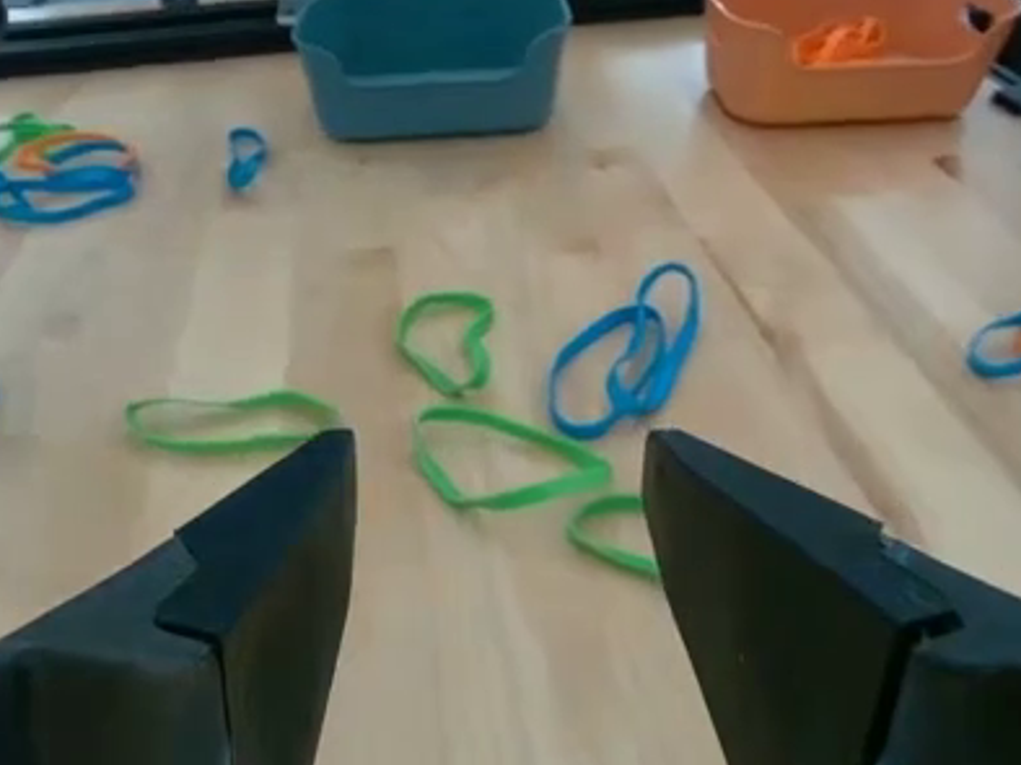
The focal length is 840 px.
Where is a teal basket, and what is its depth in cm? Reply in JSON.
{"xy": [441, 27], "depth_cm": 52.9}
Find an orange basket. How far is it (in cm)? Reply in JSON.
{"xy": [931, 14], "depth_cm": 49.8}
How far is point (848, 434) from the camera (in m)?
0.286
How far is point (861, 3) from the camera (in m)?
0.510
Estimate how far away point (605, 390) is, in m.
0.306
